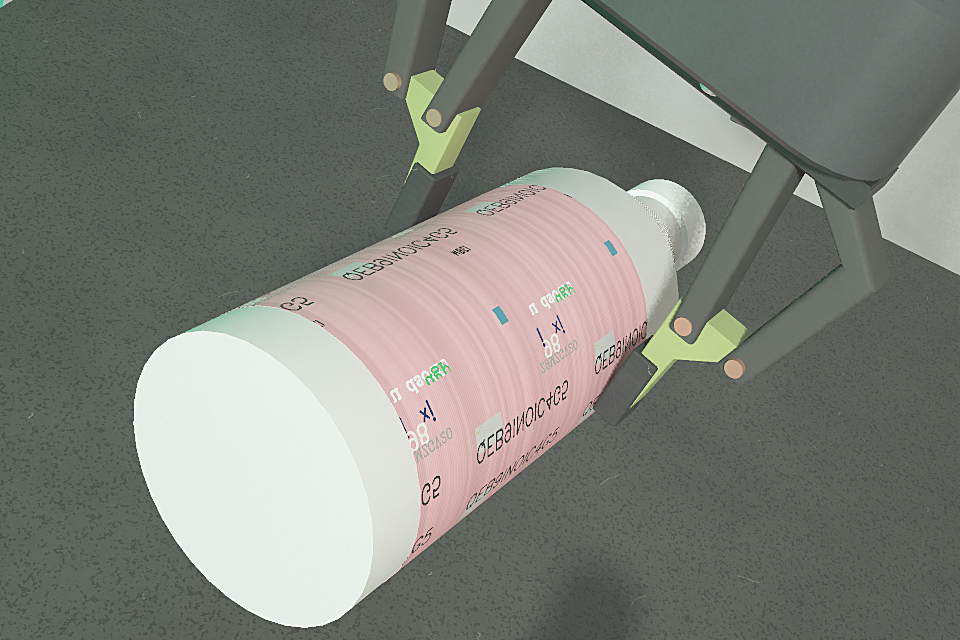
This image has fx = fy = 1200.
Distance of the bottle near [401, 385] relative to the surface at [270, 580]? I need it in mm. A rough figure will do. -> 52
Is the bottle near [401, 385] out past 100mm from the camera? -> Yep.
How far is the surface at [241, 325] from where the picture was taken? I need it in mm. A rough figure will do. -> 235
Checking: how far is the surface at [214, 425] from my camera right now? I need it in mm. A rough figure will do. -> 244
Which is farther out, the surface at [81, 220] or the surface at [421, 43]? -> surface at [81, 220]
